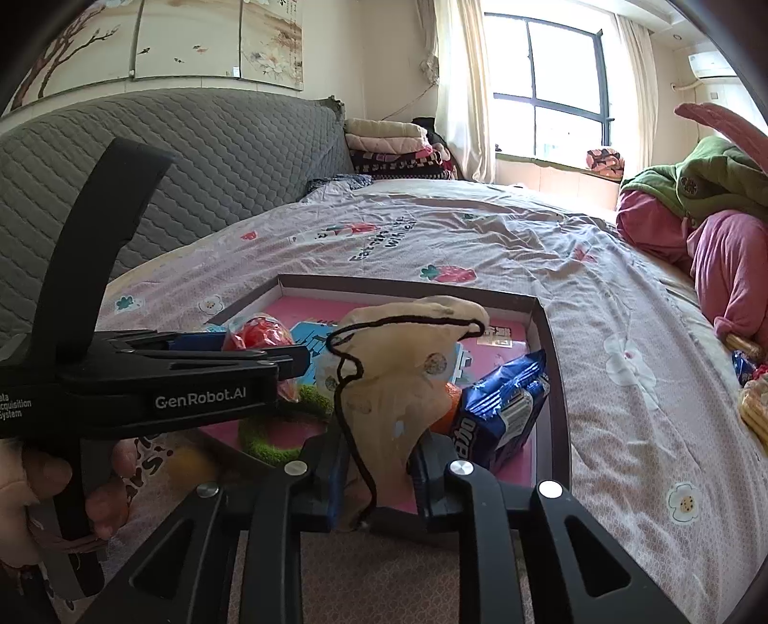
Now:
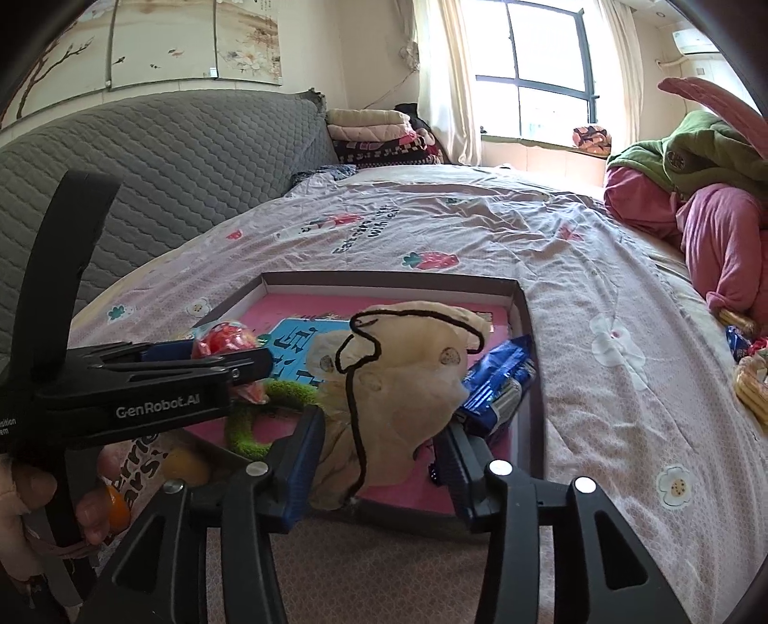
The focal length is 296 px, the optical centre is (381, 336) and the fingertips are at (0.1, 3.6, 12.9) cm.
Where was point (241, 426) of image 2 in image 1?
[255, 429]
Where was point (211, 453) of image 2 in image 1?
[222, 454]
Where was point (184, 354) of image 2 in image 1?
[215, 346]
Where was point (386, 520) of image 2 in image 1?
[409, 531]
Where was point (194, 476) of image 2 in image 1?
[202, 476]
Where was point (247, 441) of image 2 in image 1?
[263, 444]
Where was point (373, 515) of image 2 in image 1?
[392, 525]
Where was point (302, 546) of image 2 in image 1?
[317, 556]
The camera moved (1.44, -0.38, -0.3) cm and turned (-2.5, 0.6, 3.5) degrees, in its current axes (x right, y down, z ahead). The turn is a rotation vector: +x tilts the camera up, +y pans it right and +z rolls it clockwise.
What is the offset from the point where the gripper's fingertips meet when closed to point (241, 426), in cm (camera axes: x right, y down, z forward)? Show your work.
Match in image 1: (255, 429)
Lens distortion: too large to triangulate
Depth ≈ 16.3 cm
Right of the camera ≈ -8.7 cm
Down from the camera ≈ 5.7 cm
Offset = (right, down, depth) - fingertips = (-8.7, 5.7, 16.3) - (0.1, 3.6, 12.9) = (-8.8, 2.1, 3.4) cm
If I closed now, would that point be between the fingertips? no
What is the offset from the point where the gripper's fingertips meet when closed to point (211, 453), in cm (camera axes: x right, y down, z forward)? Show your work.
Match in image 1: (222, 454)
Lens distortion: too large to triangulate
Depth ≈ 14.8 cm
Right of the camera ≈ -10.3 cm
Down from the camera ≈ 7.1 cm
Offset = (right, down, depth) - fingertips = (-10.3, 7.1, 14.8) - (0.1, 3.6, 12.9) = (-10.4, 3.5, 1.9) cm
If I closed now, would that point be between the fingertips? no
